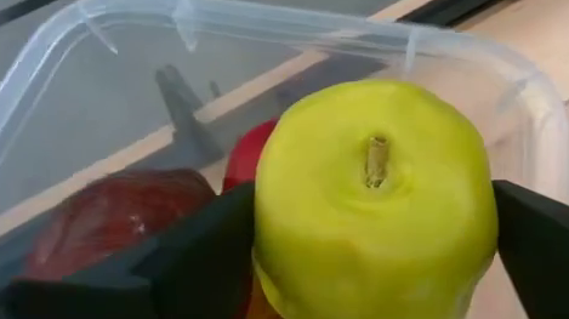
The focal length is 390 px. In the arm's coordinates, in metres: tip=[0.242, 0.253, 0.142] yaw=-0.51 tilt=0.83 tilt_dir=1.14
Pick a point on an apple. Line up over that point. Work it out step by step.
Apple: pixel (373, 204)
Going straight down, the gripper lands at: (377, 197)
Offset right in the picture ≈ -0.001 m
Offset up in the picture ≈ -0.008 m
Picture right, in the arm's axes = (cos(yaw), sin(yaw)) = (cos(-0.51), sin(-0.51)) = (0.873, -0.488)
Picture up, in the arm's axes = (-sin(yaw), cos(yaw)) = (0.488, 0.873)
Move = offset right × picture right + offset up × picture up = -0.001 × (0.873, -0.488) + (-0.008) × (0.488, 0.873) = (-0.005, -0.006) m
New position = tip + move = (0.242, 0.253) + (-0.005, -0.006) = (0.237, 0.247) m
Length of the move = √((-0.005)² + (-0.006)²) = 0.008 m
Lined up to begin with (within 0.02 m)? 0.008 < 0.02, so yes
